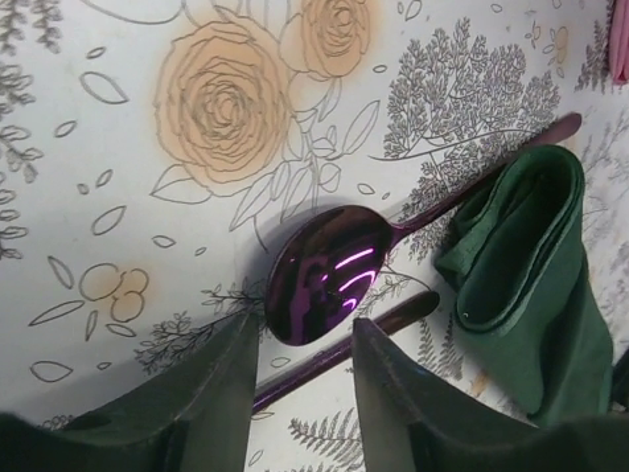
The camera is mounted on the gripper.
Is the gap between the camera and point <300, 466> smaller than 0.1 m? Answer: no
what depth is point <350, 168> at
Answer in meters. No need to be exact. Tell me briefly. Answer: Close to 0.16 m.
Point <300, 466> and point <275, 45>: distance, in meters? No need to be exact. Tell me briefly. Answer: roughly 0.15 m
